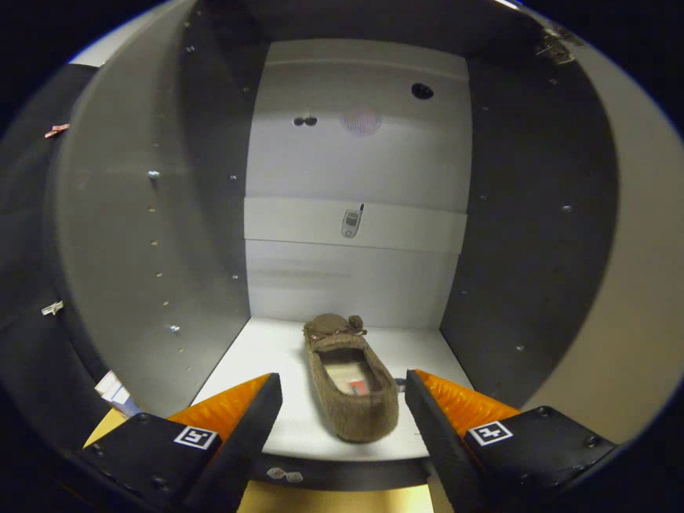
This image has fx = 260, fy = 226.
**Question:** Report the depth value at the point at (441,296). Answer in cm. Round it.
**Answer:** 41

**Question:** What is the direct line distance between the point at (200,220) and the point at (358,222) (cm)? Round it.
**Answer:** 22

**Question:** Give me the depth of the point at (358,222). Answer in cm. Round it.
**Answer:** 38

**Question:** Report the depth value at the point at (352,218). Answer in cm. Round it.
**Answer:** 38

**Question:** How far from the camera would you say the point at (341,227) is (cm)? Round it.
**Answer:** 38

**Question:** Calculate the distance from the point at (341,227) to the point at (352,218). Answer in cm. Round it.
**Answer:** 2

